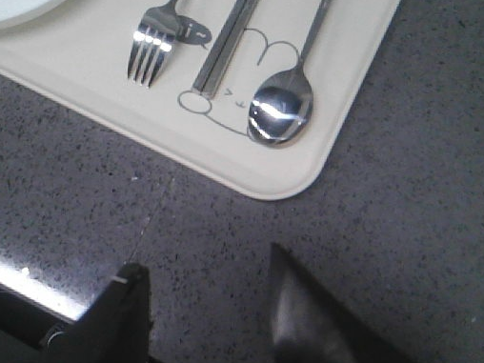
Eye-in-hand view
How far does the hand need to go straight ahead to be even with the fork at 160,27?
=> 8.4 in
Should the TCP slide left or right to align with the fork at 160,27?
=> Left
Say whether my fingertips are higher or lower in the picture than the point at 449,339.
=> Higher
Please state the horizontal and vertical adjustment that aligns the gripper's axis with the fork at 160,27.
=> 1.2 in to the left; 1.9 in up
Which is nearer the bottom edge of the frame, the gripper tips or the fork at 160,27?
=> The gripper tips
